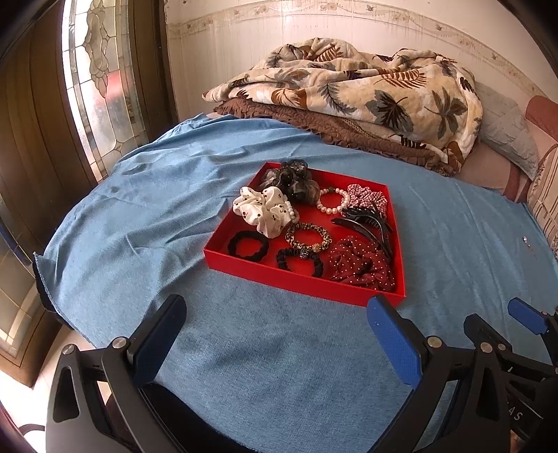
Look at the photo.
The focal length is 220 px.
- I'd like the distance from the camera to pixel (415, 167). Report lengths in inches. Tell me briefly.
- Maybe 19.6 inches.
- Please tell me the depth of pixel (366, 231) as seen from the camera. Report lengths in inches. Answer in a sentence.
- I'd say 10.7 inches.
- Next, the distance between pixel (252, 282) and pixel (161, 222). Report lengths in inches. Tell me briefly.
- Somewhere around 7.2 inches.
